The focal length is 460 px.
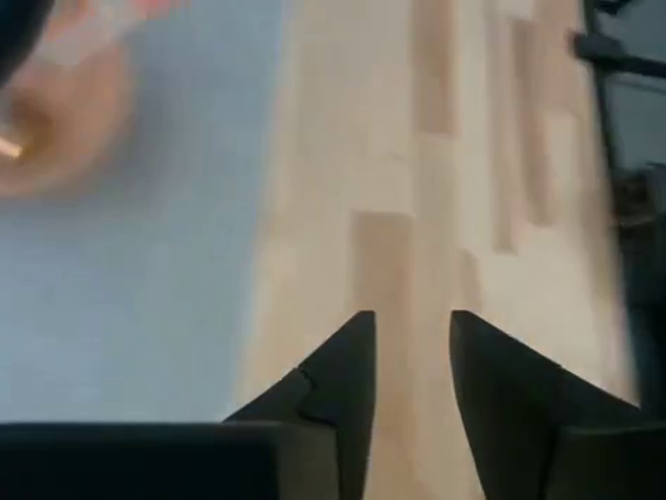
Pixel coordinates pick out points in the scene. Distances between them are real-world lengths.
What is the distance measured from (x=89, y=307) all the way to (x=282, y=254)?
0.128 meters

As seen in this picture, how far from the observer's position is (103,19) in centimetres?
28.3

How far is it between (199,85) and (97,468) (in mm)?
361

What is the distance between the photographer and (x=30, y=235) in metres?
0.315

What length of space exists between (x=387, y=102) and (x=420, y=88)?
0.112 ft

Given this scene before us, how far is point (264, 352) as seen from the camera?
1.033 ft

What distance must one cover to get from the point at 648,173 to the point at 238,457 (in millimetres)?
462

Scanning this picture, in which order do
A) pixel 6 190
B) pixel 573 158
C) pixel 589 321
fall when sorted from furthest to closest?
pixel 573 158 > pixel 589 321 > pixel 6 190

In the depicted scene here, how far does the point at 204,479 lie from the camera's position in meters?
0.037

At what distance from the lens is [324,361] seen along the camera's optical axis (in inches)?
3.06

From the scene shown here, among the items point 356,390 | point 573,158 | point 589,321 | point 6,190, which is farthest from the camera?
point 573,158

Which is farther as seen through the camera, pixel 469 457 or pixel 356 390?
pixel 469 457

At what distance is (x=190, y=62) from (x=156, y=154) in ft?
0.264

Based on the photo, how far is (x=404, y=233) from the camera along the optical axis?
13.85 inches

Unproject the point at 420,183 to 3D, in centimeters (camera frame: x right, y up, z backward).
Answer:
(7.1, 5.3, -36.4)

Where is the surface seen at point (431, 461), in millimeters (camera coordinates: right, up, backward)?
(69, -148, -311)

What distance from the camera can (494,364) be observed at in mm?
75

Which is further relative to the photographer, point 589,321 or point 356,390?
point 589,321

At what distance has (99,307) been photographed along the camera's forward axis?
0.308m

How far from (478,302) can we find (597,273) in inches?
4.55

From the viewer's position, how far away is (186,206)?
1.094 feet

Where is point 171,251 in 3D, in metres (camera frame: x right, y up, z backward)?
(-0.110, -0.001, -0.324)

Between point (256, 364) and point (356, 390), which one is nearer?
point (356, 390)
